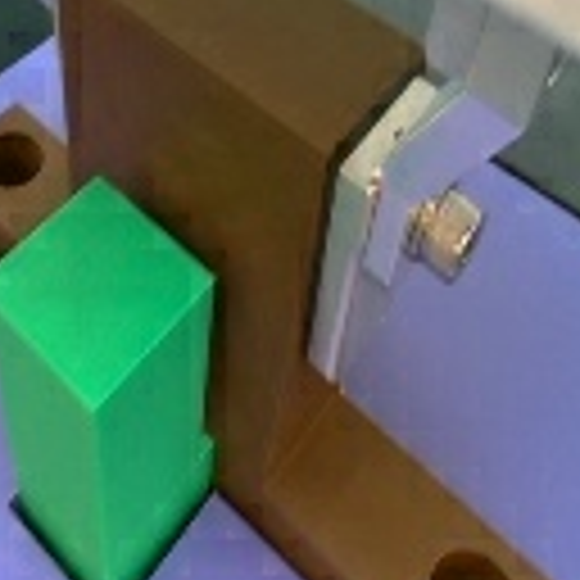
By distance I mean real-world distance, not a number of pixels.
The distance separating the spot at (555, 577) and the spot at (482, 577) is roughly 2.0 centimetres.
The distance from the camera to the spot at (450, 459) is 18.0 centimetres.
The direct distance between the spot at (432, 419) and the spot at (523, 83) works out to 10.0 centimetres.
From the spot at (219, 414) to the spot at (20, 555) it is 5.0 centimetres.
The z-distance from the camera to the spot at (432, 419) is 18.6 centimetres.
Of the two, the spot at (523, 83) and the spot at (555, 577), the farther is the spot at (555, 577).
